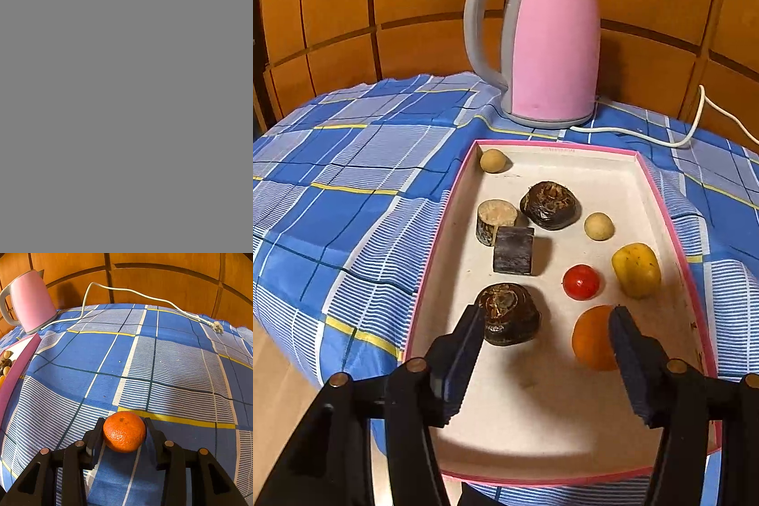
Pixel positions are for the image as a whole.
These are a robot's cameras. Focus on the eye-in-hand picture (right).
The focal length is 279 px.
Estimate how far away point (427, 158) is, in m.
0.320
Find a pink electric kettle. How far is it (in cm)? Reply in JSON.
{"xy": [547, 44], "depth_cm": 28.7}
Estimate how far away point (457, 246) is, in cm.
22.5
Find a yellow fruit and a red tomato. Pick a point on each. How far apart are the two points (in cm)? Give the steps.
Yellow fruit: at (635, 269), depth ≈ 20.1 cm
Red tomato: at (582, 281), depth ≈ 18.9 cm
Offset in the image plane ≈ 4.3 cm
Depth offset = 20.1 − 18.9 = 1.2 cm
Total distance = √(offset in the image plane² + depth offset²) = √(4.3² + 1.2²) = 4.5 cm
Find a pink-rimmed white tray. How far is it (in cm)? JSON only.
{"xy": [670, 235], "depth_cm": 22.1}
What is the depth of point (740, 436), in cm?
4.4
